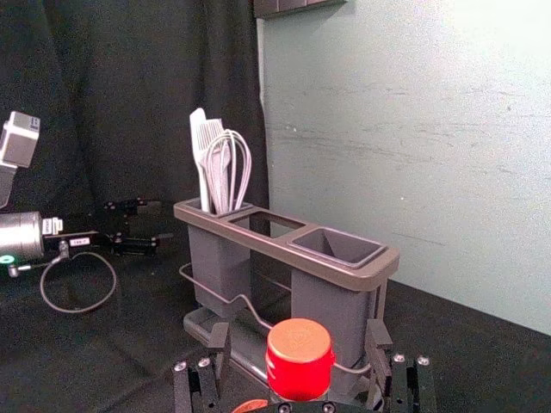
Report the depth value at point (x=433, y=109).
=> 27.4 in
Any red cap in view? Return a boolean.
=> True
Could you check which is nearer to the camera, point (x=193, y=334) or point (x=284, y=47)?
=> Point (x=193, y=334)
